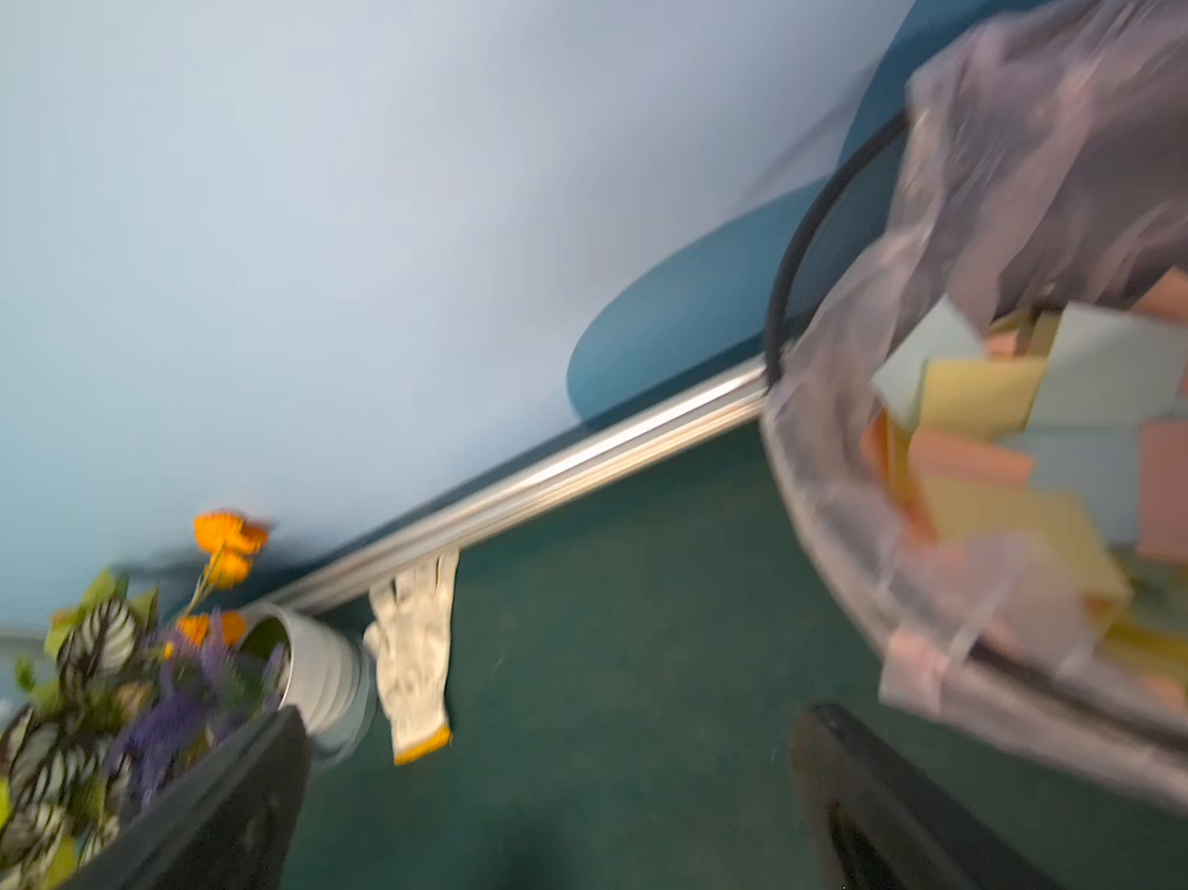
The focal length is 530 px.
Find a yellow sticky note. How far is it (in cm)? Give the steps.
Position in the image: (975, 396)
Endpoints: (920, 401), (1034, 397)
Span in pixels = √((1034 − 920)² + (401 − 397)²) = 114 px
Real span ≈ 5.5 cm
Depth = focal length × real span / span in pixels = 530 × 5.5 / 114 = 25.6 cm
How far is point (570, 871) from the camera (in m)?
0.43
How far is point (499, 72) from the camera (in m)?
0.26
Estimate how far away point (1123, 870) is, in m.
0.28
